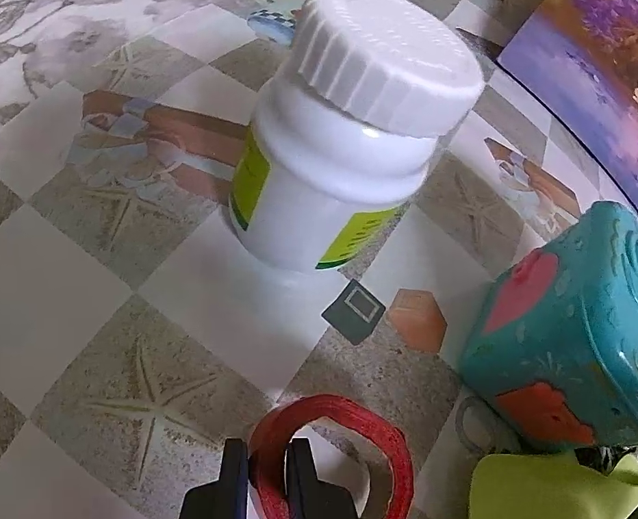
Pick the farther one: the point at (67, 400) or the point at (516, 365).
the point at (516, 365)
Guess how far the point at (525, 310) is from the lens. Give it in centimeters.
It's 15.1 centimeters away.
If I drew a straight line from the point at (254, 242) to the point at (396, 398), how long would it be? Give it in centimeters.
Just about 8.4 centimeters.
what is distance of the point at (168, 438) to the camera
Give it in centimeters.
Roughly 12.6 centimeters.
Can you tell how far the point at (194, 219) is from the camera? Give it in centimeters.
The point at (194, 219) sits about 16.8 centimeters away.
For this image, is the point at (254, 242) less than 7 centimeters away from the camera? Reply YES or NO.
NO.
